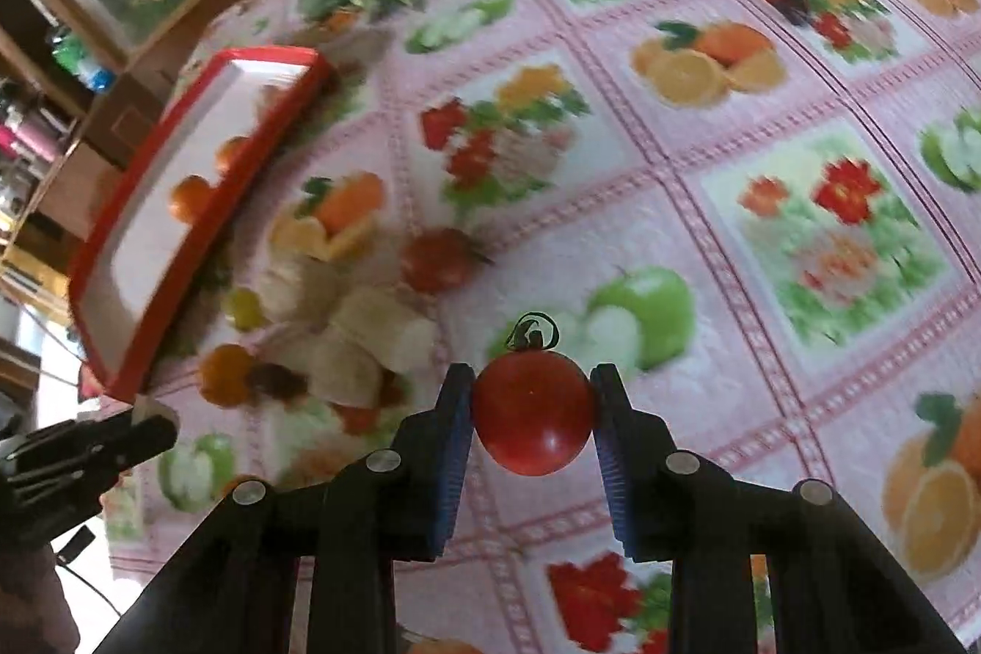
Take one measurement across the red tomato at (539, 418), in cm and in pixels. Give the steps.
Real size ≈ 3.3 cm
Edge pixels: (501, 354), (567, 465)
Size in the image = √((567 − 501)² + (465 − 354)²) = 129 px
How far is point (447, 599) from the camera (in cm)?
13.7
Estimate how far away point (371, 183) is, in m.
0.243
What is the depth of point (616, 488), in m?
0.078
